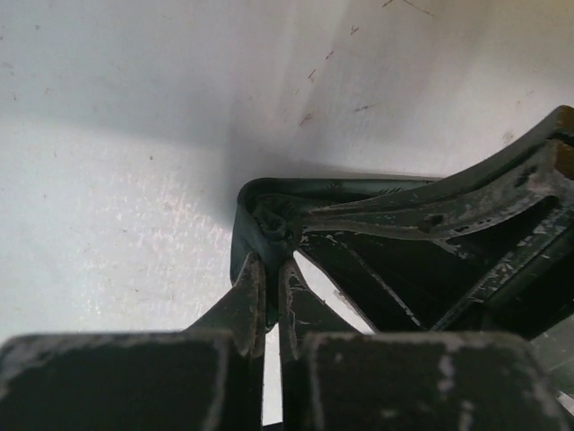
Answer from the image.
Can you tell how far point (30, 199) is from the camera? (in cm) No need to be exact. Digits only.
15
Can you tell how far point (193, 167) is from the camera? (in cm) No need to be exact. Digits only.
17
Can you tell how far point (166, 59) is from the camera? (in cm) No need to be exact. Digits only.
15
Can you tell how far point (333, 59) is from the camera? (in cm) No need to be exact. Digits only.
18
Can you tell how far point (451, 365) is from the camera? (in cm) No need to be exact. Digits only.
3
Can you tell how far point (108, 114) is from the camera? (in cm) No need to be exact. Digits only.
15
